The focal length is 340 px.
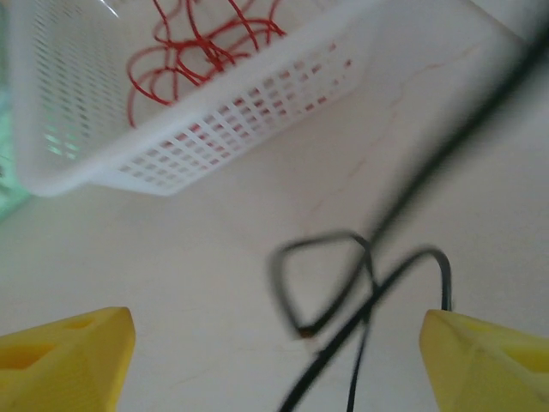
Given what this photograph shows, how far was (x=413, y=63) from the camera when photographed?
262mm

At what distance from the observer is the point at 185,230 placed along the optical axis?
27.2 centimetres

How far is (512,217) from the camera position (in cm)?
20.0

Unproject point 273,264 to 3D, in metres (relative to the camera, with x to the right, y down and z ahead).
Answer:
(0.000, 0.041, 0.237)

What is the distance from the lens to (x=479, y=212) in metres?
0.207

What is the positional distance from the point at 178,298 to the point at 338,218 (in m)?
0.131

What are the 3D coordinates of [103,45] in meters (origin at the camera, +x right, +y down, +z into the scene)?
(-0.185, -0.175, 0.365)

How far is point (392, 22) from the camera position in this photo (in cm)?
28.4

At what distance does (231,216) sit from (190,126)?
8.9 cm

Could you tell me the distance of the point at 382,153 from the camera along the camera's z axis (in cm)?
24.3

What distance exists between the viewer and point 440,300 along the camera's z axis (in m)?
0.196

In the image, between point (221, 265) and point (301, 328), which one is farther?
point (221, 265)

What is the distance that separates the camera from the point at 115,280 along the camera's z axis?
275 mm

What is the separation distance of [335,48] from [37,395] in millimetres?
201

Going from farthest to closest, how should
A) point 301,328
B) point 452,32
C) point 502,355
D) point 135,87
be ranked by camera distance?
point 135,87
point 452,32
point 301,328
point 502,355

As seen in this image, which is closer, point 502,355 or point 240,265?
point 502,355

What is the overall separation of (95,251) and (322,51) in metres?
0.246

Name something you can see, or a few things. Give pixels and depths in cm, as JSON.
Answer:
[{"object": "table", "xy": [171, 257], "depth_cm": 26.6}, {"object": "basket", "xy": [214, 129], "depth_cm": 21.1}]
